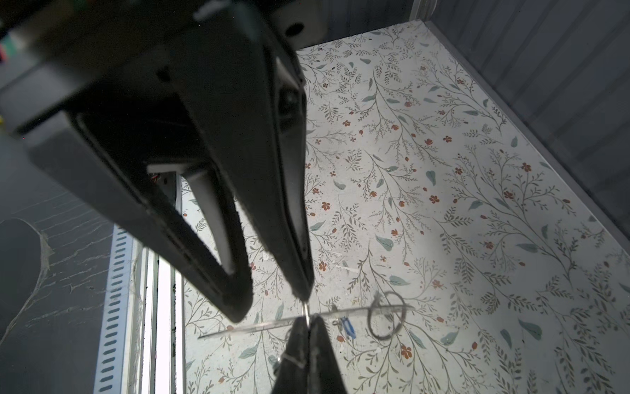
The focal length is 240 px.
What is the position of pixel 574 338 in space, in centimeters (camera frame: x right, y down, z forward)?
(36.3, 18.5, 34.4)

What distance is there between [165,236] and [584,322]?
536 mm

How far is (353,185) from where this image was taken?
466 millimetres

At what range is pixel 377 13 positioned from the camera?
695 millimetres

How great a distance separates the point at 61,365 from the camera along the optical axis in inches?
13.85

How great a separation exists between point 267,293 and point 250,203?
35.7 cm

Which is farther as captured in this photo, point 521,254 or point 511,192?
point 511,192

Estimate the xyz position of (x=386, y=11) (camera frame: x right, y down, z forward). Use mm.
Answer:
(211, -512, 699)

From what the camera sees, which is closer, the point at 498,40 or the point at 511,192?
the point at 511,192

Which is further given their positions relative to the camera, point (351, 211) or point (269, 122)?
point (351, 211)

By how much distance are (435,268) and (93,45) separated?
442mm

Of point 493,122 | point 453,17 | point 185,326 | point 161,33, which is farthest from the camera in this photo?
point 453,17

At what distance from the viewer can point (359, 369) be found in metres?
0.337

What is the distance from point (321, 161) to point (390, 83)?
0.271 m

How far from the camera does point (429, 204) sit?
0.442 meters

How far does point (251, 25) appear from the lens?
4.9 centimetres

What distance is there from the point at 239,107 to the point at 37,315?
0.587 metres

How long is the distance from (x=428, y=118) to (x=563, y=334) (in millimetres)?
404

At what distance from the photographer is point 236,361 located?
0.348m

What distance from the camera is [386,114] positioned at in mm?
542

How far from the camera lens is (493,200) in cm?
43.9

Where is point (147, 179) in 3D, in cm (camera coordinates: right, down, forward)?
(-4.9, -0.5, 6.9)

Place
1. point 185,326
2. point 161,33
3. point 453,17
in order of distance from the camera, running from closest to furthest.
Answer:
point 161,33, point 185,326, point 453,17
